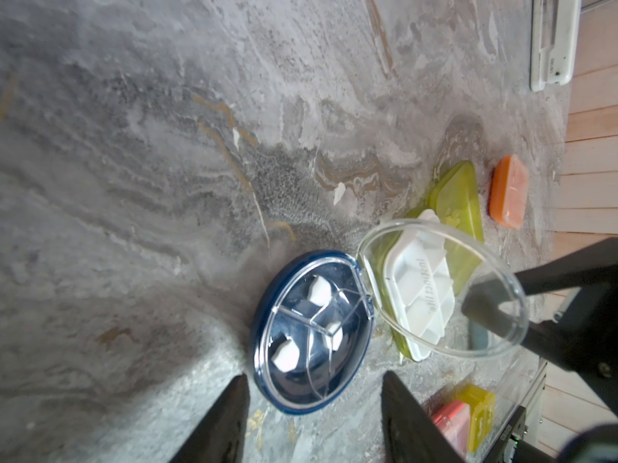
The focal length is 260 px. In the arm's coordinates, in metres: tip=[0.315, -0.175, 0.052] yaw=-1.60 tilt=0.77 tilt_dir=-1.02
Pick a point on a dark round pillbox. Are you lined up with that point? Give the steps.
Dark round pillbox: pixel (308, 332)
Going straight down, the gripper lands at: (274, 352)
Gap right in the image ≈ 0.019 m
Gap up in the image ≈ 0.005 m
Image right, in the arm's axes = (cos(yaw), sin(yaw)) = (cos(-1.60), sin(-1.60)) = (-0.029, -1.000)
Image up, in the arm's axes = (-sin(yaw), cos(yaw)) = (1.000, -0.029)
Move = gap right × image right + gap up × image up = 0.019 × (-0.029, -1.000) + 0.005 × (1.000, -0.029) = (0.004, -0.019) m
New position = tip + move = (0.315, -0.175) + (0.004, -0.019) = (0.319, -0.194) m
Distance to move = √(0.004² + (-0.019)²) = 0.019 m
Lined up (within 0.02 m)? 0.019 < 0.02, so yes
